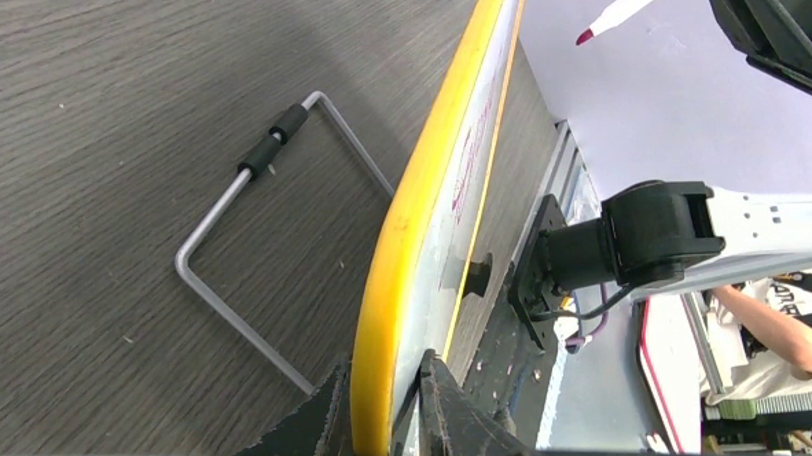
Q: What lateral offset separates the marker from the gripper's fingertips, in metres? Number only. Use signs: + is right.
A: +0.094
Q: How far ahead of your fingertips is the marker, counting only the way the gripper faces, in metres? Number only.
A: 0.134
